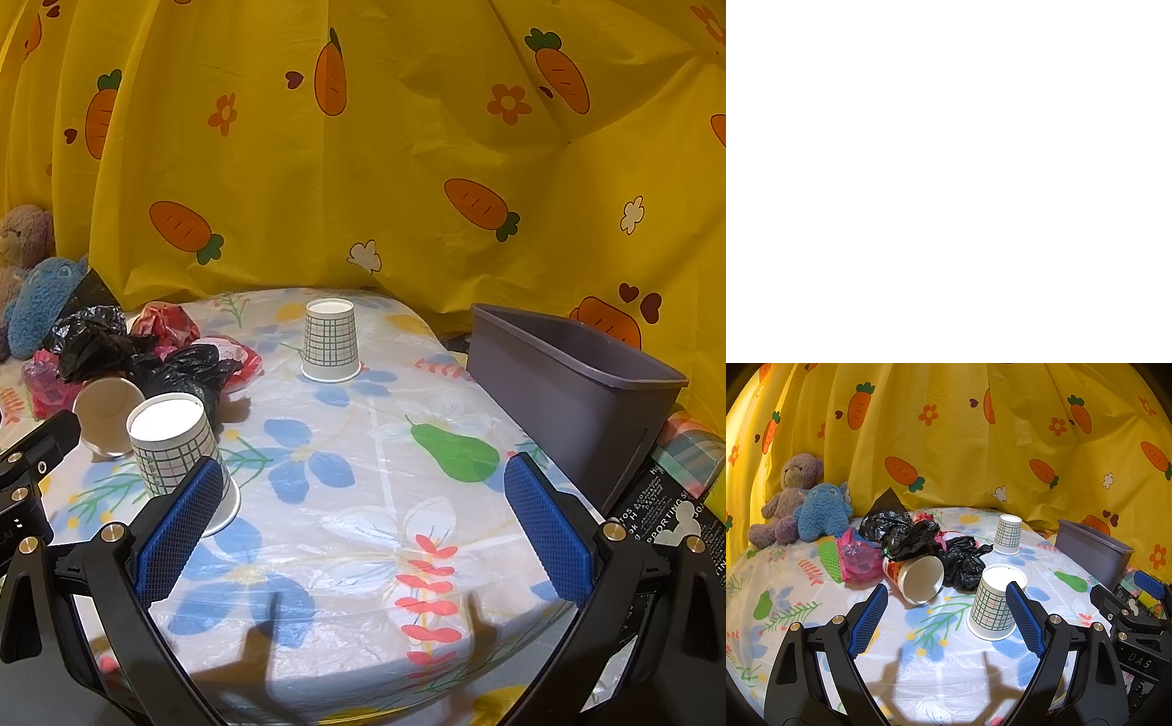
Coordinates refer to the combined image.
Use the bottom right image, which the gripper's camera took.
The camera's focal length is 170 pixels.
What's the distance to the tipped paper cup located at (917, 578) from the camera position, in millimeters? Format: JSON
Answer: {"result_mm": 217}
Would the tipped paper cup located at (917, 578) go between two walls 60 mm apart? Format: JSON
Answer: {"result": false}
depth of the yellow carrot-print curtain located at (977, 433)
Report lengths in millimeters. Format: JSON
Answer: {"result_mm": 432}
